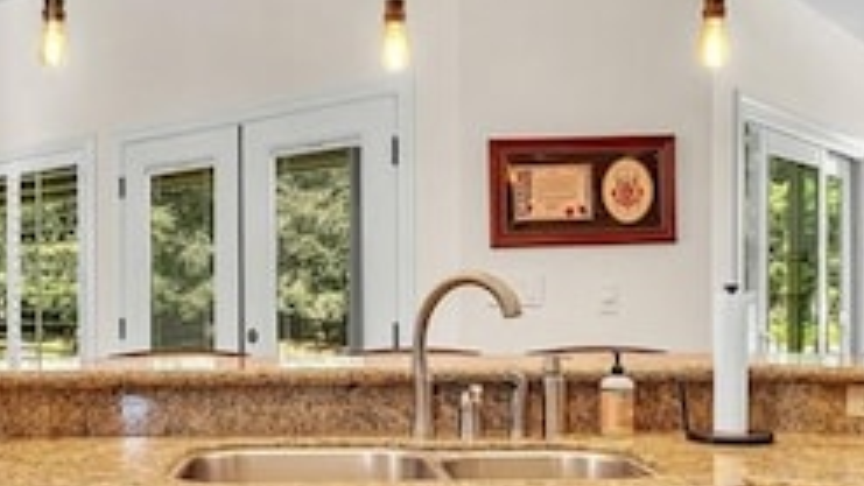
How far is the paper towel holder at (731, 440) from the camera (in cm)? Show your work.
Opposite edges: (676, 386), (773, 442)
Physical size ≈ 22.9 cm
Size in pixels = √((773 - 676)² + (442 - 386)²) = 112 px
Focal length ≈ 1070 px
Distance = focal length × physical size / size in pixels = 1070 × 22.9 / 112 = 218.8 cm
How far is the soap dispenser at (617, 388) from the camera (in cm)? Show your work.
Opposite edges: (617, 350), (617, 437)
Physical size ≈ 18.8 cm
Size in pixels = 437 - 350 = 87 px
Distance = focal length × physical size / size in pixels = 1070 × 18.8 / 87 = 231.2 cm
